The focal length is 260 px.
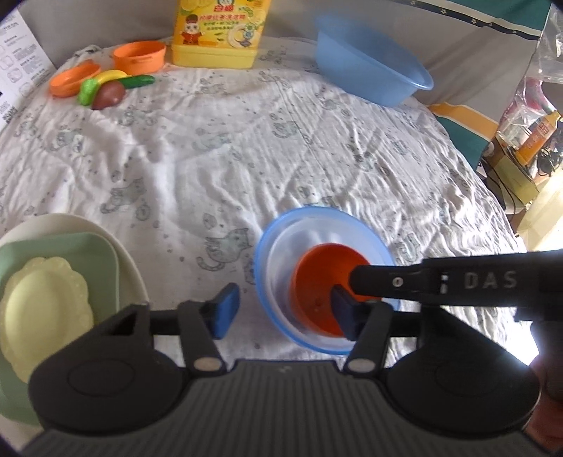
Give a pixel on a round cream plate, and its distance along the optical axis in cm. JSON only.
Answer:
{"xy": [116, 243], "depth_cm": 15.3}

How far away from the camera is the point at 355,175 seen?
29.8 cm

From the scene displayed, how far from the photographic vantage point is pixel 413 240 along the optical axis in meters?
0.26

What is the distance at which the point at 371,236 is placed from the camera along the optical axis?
6.97 inches

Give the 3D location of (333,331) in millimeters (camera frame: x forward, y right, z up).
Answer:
(137, 28, -60)

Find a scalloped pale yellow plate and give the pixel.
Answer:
(42,313)

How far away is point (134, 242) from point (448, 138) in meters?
0.62

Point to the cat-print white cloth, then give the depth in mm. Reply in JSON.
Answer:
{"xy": [246, 140], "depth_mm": 281}

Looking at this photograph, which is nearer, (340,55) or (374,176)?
(374,176)

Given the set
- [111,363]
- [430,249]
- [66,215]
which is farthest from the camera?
[430,249]

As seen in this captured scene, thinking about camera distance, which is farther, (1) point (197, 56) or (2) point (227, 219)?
(1) point (197, 56)

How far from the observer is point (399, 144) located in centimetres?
37.9

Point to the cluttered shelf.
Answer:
(527, 140)

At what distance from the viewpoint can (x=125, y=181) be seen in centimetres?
20.7

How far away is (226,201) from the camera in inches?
8.83

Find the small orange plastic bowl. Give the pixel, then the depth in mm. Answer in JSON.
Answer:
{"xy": [317, 281], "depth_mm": 152}

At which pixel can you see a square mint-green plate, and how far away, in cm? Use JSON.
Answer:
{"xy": [88, 252], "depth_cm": 15.0}

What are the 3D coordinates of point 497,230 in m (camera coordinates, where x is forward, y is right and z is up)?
(0.342, 0.372, -0.008)

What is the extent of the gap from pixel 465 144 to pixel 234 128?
576mm

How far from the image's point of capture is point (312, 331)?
13.8 cm

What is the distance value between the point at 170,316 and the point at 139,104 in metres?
0.30

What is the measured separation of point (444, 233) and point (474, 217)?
11.6 centimetres

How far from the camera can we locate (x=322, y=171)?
11.25 inches
